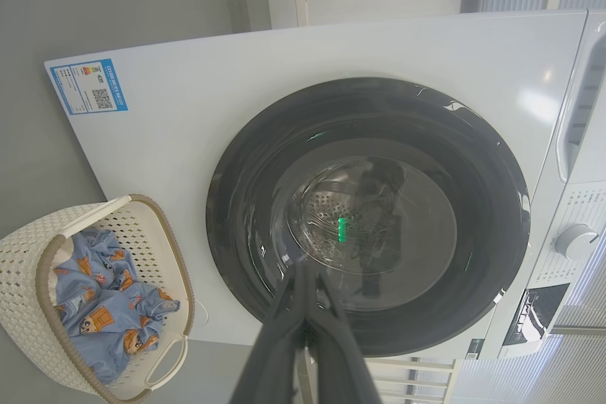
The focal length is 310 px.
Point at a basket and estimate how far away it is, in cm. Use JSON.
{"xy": [15, 268], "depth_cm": 32.8}
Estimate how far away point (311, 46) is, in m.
0.36
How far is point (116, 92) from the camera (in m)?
0.42
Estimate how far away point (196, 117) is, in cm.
42.5
